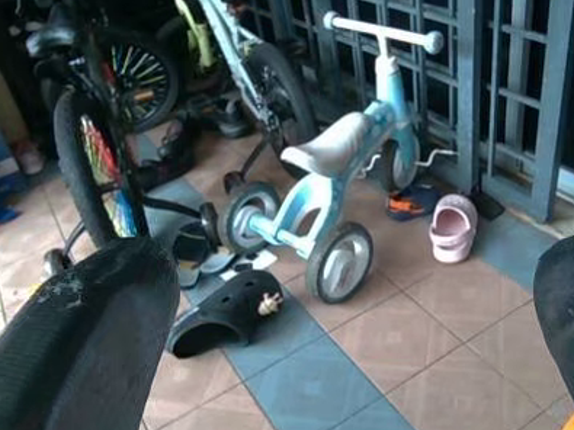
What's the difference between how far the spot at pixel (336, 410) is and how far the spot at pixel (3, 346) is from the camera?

94.8 centimeters

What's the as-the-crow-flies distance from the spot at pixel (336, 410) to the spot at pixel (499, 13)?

81.7 centimeters

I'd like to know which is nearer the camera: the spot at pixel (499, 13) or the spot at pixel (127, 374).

the spot at pixel (127, 374)

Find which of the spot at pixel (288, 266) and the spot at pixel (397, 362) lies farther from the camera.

the spot at pixel (288, 266)

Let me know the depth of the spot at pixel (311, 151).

120.3 centimeters

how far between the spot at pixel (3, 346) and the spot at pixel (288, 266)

126.9 centimeters

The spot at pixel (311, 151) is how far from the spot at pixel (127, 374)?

113.5 centimeters

